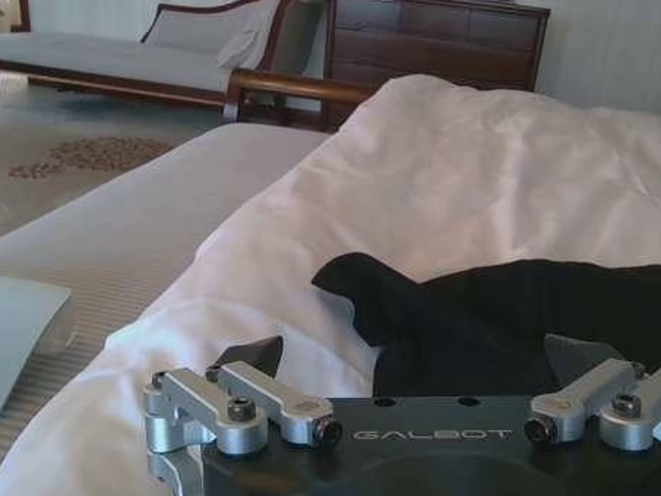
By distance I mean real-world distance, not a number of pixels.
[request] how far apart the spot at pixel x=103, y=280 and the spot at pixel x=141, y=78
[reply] 2584 millimeters
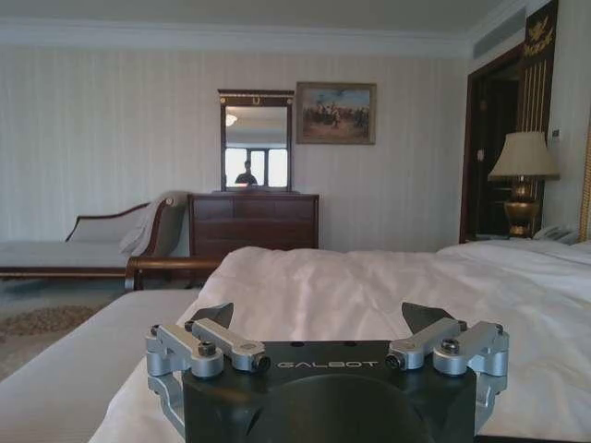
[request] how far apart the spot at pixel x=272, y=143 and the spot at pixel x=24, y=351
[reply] 2556 millimeters
